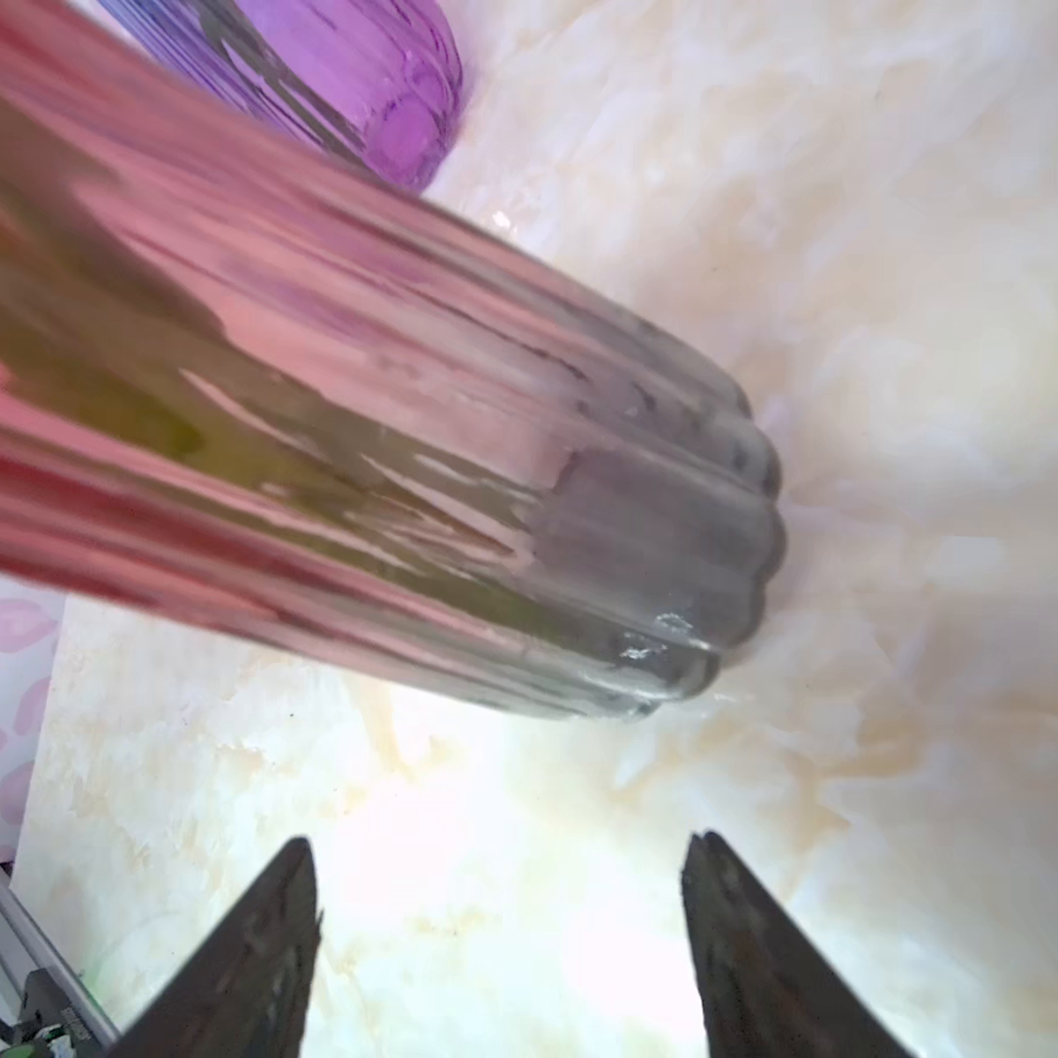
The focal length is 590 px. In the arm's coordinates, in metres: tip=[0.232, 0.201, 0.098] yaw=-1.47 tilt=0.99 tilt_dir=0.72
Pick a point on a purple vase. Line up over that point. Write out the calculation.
Purple vase: at (340, 71)
Spot straight below the gripper: (711, 805)
Gap right in the picture ≈ -0.105 m
Gap up in the picture ≈ 0.270 m
Picture right, in the arm's axes = (cos(yaw), sin(yaw)) = (cos(-1.47), sin(-1.47)) = (0.101, -0.995)
Picture up, in the arm's axes = (-sin(yaw), cos(yaw)) = (0.995, 0.101)
Move = gap right × picture right + gap up × picture up = -0.105 × (0.101, -0.995) + 0.270 × (0.995, 0.101) = (0.258, 0.132) m
Target = tip + move = (0.232, 0.201) + (0.258, 0.132) = (0.490, 0.333) m
Distance to move = √(0.258² + 0.132²) = 0.290 m
Lined up before the move (within 0.02 m)? 0.290 ≥ 0.02, so no
